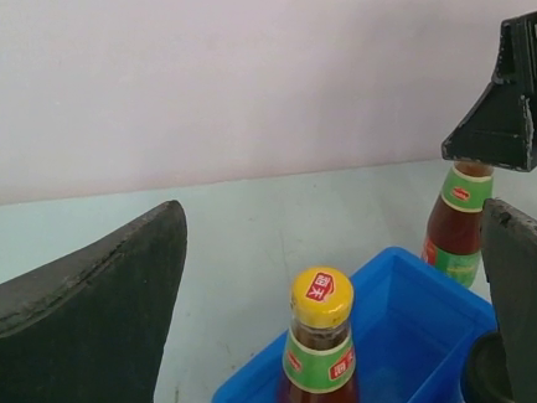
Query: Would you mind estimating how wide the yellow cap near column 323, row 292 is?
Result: 3.1 cm
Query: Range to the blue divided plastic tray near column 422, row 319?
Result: 45.9 cm
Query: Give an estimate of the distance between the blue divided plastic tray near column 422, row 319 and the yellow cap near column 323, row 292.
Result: 21.5 cm
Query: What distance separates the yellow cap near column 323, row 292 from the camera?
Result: 27.3 cm
